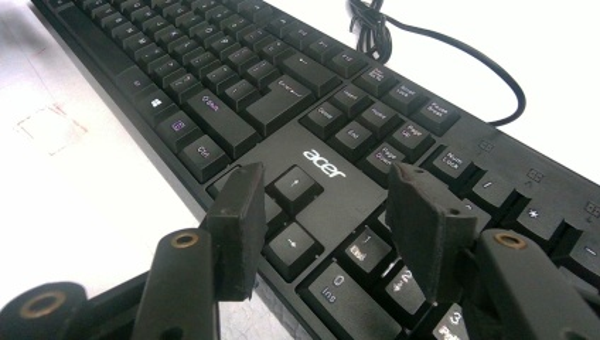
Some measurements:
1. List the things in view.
keyboard, cable, gripper fingers, white tabletop
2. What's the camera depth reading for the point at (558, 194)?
The depth at the point at (558, 194) is 12.6 centimeters.
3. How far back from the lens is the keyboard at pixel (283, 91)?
From the lens, the keyboard at pixel (283, 91) is about 16.5 centimeters away.
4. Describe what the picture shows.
A black Acer keyboard lies on a white surface with its cable behind it, while two dark gripper fingers reach in from the bottom of the view.
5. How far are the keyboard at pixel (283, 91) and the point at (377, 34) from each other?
Measured point to point, the keyboard at pixel (283, 91) and the point at (377, 34) are 7.7 centimeters apart.
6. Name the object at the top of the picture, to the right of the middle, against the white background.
It is a black cable, partly bundled into a coil.
